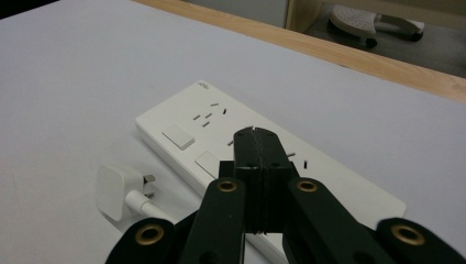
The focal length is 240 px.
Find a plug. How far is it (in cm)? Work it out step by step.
Pixel: (123, 201)
Opposite edges: (135, 214), (136, 170)
Apparent size = sqrt((136 - 135)^2 + (214 - 170)^2) = 44 px
Physical size: about 3.0 cm
Depth = focal length * physical size / apparent size = 240 * 3.0 / 44 = 16.4 cm
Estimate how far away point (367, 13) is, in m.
1.57
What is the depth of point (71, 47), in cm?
35.9
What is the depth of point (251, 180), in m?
0.08
